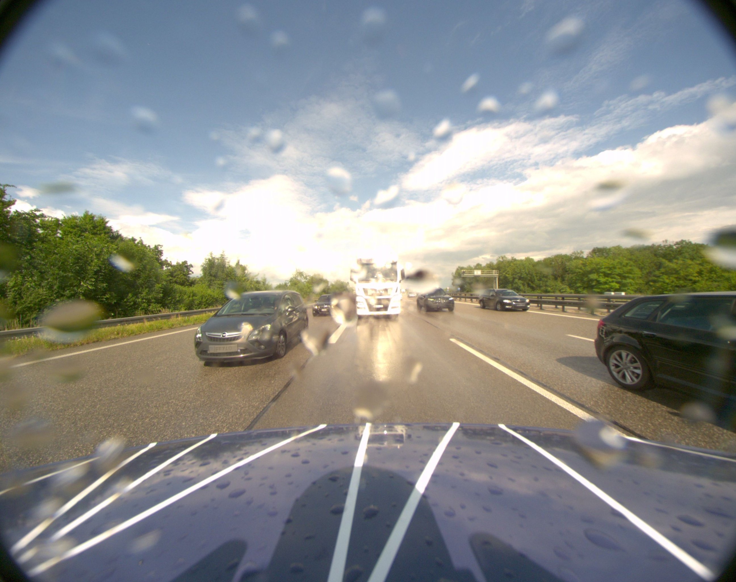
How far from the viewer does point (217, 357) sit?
518cm

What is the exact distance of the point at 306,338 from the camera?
8.90 metres

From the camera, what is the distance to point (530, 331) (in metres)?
9.31

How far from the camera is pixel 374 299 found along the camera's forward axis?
13804 mm

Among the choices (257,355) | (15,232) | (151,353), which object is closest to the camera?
(257,355)

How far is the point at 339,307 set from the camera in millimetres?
17331

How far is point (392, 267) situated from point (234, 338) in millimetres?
10155

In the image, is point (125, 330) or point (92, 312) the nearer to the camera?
point (125, 330)

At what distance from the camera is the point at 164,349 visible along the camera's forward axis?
8357mm

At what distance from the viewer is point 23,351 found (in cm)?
763

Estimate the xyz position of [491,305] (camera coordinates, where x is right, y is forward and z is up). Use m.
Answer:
(8.35, 17.60, -0.79)

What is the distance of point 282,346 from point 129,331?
9.71 m

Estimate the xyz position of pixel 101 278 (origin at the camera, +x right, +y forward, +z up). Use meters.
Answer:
(-14.08, 13.59, 0.83)

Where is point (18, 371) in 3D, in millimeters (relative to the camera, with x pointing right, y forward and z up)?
(-8636, 6356, -1912)

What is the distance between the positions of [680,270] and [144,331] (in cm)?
6634

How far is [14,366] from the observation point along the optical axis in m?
6.88

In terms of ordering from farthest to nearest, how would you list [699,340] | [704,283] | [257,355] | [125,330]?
[704,283] > [125,330] > [257,355] > [699,340]

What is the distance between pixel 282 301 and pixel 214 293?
1962 cm

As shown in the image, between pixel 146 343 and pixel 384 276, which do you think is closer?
pixel 146 343

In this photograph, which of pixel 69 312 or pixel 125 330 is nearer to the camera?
pixel 125 330

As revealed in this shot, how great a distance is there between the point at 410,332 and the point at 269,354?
581 cm

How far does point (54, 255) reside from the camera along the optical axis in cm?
1499

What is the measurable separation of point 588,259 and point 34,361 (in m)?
70.5
